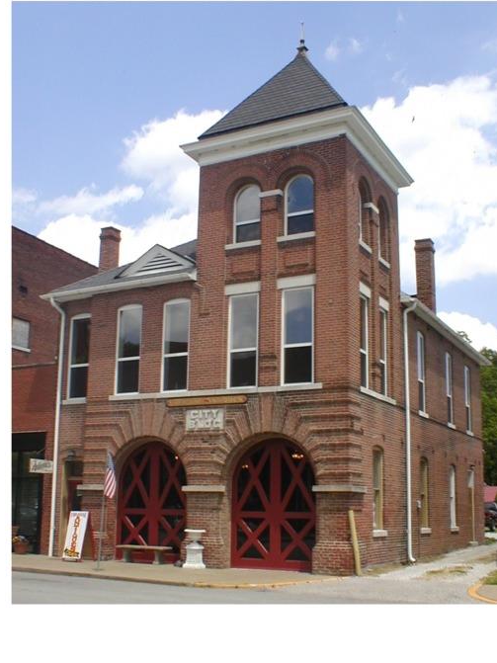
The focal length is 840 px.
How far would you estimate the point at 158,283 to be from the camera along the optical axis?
74.2 ft

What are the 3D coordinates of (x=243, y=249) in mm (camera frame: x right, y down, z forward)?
(-125, -2076, 21397)

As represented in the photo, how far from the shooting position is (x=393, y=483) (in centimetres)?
2172

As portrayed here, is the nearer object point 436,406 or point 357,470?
point 357,470

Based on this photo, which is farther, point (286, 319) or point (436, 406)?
point (436, 406)

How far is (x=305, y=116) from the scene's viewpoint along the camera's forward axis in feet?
67.5

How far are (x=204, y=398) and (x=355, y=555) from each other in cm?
534

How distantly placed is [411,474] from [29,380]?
1157cm

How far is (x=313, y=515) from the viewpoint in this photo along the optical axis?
19.4 meters

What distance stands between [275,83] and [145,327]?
7.45 meters

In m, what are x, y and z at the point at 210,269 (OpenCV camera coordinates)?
(-0.97, -1.60, 21.75)

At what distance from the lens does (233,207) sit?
22.0 m

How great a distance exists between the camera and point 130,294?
76.2ft

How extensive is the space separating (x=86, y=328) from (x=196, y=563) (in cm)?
801

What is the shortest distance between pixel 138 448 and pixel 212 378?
10.4ft

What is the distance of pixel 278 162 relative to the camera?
2117 centimetres

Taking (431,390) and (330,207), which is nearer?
(330,207)

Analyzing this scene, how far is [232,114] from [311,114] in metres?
2.88

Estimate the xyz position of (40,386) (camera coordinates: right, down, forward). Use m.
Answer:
(-6.18, 1.64, 25.07)

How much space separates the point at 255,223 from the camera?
21.5 meters

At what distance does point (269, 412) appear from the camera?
1987 centimetres
